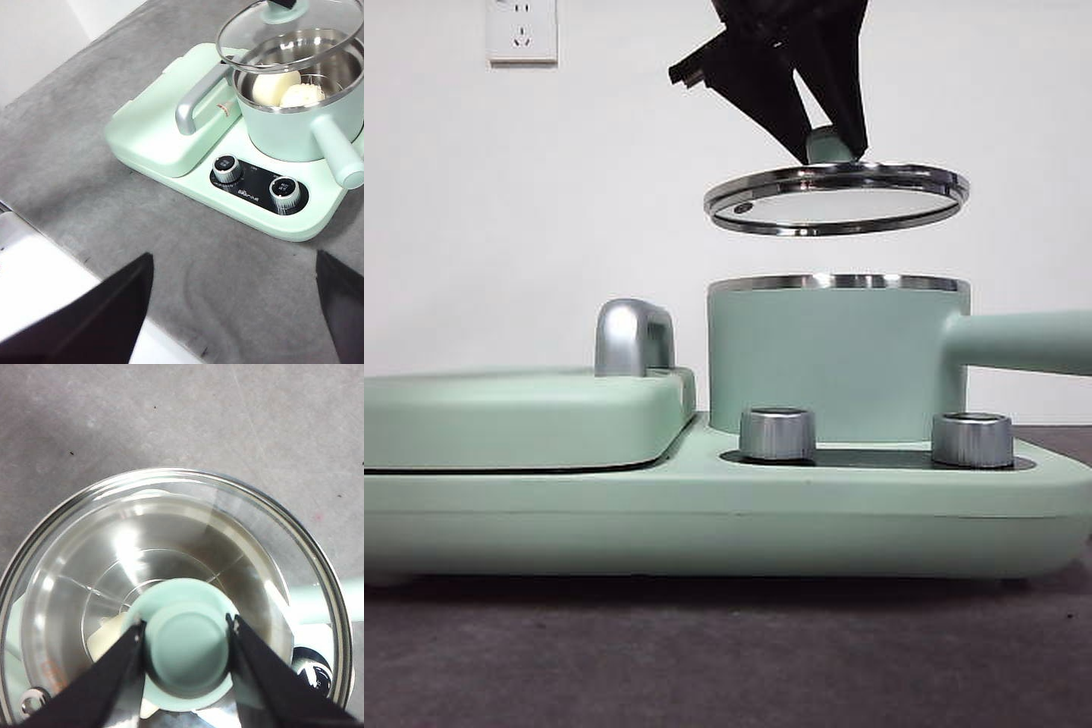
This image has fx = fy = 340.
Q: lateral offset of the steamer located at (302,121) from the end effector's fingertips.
7.5 cm to the right
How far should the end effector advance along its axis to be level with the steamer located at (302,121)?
26.0 cm
